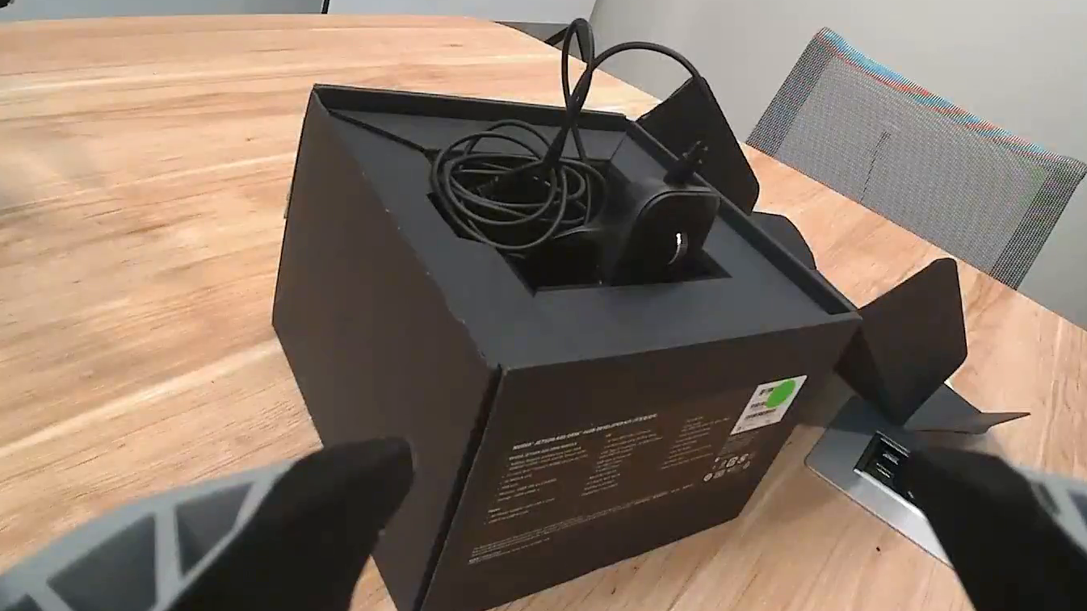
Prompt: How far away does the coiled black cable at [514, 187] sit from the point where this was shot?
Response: 384 millimetres.

